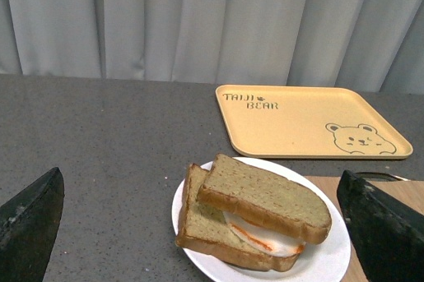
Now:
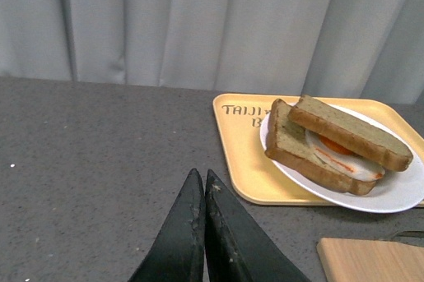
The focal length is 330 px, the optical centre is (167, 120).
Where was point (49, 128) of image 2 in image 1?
[90, 112]
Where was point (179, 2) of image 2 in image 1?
[187, 12]
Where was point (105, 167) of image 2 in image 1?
[136, 136]
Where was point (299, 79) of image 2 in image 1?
[284, 70]
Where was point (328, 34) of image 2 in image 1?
[305, 35]
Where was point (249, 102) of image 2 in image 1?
[244, 91]
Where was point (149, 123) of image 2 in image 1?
[166, 107]
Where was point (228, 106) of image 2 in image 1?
[227, 94]
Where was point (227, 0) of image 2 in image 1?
[224, 10]
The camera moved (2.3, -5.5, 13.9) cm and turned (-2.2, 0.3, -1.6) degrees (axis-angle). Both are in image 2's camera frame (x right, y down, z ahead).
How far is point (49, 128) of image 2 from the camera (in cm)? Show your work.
Same point in image 1: (90, 112)
Lens distortion: small
With the camera's turn undone = (90, 112) rotated by (2.2, -0.3, 1.6) degrees = (88, 97)
Shift in x = 88 − 49 = 39 px
Pixels from centre = 88 − 167 = -79 px
Depth = (focal length × move right − pixels from centre × move ahead) ÷ shift = (330 × 2.3 − (-79) × 13.9) ÷ 39 = (759 − (-1098.1)) ÷ 39 = 1857.1 ÷ 39 = 47.6 cm
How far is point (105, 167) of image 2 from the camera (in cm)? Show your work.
Same point in image 1: (136, 136)
Lens distortion: small
With the camera's turn undone = (136, 136) rotated by (2.2, -0.3, 1.6) degrees = (134, 122)
Shift in y = 122 − 167 = -45 px
Pixels from centre = 122 − 120 = 2 px
Depth = (focal length × move down − pixels from centre × move ahead) ÷ shift = (330 × (-5.5) − 2 × 13.9) ÷ (-45) = (-1815 − 27.8) ÷ (-45) = -1842.8 ÷ (-45) = 41.0 cm
